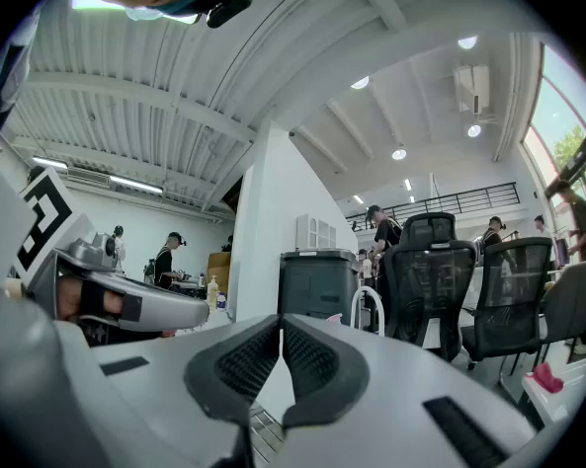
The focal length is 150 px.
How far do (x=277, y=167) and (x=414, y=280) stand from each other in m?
1.29

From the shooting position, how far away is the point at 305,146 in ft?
16.59

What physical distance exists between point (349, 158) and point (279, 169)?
17.576 ft

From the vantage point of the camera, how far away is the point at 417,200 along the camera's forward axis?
16.656ft

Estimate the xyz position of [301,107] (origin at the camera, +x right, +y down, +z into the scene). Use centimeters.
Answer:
(10.0, -121.3, 117.9)

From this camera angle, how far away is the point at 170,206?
3.15 metres

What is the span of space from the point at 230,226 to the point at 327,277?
3868 mm

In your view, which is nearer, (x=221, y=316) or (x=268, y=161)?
(x=221, y=316)

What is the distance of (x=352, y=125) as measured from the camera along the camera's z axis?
4270 millimetres

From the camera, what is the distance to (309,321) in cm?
9.3

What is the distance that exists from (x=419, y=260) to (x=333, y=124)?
5.04 meters

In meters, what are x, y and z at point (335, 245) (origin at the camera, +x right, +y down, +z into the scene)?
(0.872, 0.232, 2.997)

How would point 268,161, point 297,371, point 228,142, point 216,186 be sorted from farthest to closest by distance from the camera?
1. point 216,186
2. point 228,142
3. point 268,161
4. point 297,371

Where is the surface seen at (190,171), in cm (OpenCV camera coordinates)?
(-199.4, -124.6, 242.2)

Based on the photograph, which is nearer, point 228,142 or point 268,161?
point 268,161

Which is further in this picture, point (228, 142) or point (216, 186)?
point (216, 186)

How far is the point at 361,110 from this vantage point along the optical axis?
3660 millimetres

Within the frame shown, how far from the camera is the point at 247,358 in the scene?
67mm

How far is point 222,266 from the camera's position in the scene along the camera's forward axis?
173.2cm

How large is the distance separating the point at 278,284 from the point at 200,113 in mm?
1957

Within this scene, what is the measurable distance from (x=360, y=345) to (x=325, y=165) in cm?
650.0

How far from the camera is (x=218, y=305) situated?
1.13 m

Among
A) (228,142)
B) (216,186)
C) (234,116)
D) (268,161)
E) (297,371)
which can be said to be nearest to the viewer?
(297,371)
